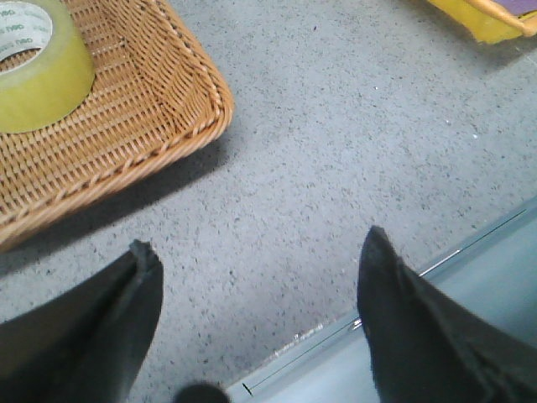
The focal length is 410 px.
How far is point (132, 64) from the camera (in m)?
0.369
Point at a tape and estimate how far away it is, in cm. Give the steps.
Position in the image: (42, 90)
Edges: (17, 66), (92, 66)
Size in the image = 92 - 17 = 75 px
Physical size ≈ 6.0 cm
Distance = focal length × physical size / size in the image = 410 × 6.0 / 75 = 32.8 cm
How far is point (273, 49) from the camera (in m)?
0.399
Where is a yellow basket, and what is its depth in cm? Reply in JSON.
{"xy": [491, 24], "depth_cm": 34.9}
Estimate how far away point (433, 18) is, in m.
0.416
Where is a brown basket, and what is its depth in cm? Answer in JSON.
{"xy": [159, 102], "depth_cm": 35.1}
